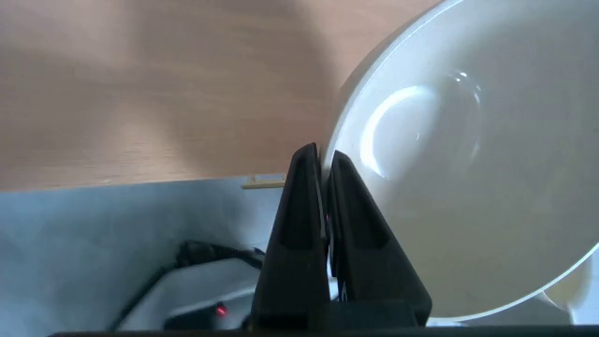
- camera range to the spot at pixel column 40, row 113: 110 mm
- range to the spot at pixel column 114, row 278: 816 mm
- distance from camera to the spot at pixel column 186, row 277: 685 mm
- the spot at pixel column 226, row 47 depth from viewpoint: 152 mm
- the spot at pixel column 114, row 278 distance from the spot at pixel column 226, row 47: 883 mm
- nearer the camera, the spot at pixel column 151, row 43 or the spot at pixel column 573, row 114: the spot at pixel column 151, row 43
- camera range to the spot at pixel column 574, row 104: 157 mm
